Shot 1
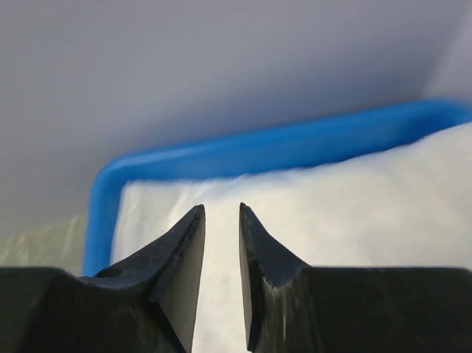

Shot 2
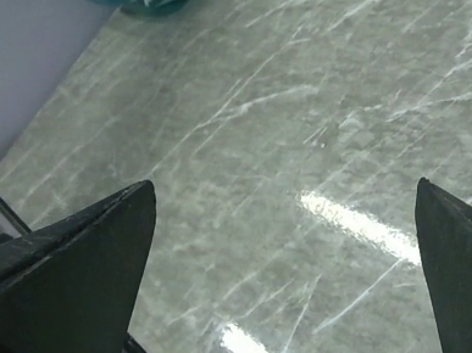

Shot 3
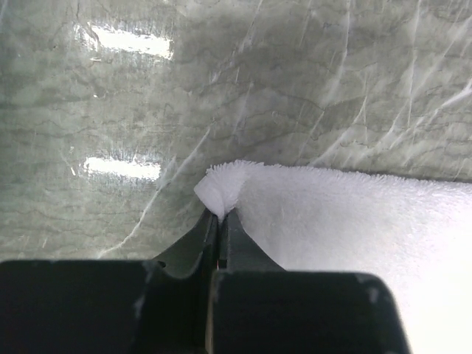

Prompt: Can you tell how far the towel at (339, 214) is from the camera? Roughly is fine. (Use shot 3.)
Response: ~15 cm

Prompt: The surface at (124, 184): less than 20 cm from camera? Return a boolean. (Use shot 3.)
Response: True

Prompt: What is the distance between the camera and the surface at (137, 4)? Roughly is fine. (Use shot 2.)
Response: ~71 cm

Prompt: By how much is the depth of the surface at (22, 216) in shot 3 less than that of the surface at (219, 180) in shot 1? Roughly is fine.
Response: 23 cm

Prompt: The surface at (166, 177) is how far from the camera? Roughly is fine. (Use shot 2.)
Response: ~57 cm

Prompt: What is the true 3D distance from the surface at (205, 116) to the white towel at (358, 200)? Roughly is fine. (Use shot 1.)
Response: ~18 cm

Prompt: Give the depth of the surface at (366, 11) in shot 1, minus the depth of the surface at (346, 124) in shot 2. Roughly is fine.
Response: -20 cm

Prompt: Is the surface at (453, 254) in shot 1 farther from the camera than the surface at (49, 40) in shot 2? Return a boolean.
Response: False

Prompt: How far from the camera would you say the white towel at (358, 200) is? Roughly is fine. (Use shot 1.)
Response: ~32 cm

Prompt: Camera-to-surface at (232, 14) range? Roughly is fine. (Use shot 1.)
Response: ~23 cm

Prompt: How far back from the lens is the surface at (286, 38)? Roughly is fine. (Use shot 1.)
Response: ~27 cm

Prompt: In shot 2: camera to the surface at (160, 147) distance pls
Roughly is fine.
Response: ~60 cm

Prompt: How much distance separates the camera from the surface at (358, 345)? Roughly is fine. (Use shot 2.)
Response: ~37 cm

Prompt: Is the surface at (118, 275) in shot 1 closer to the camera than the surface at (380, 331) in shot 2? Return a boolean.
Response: True

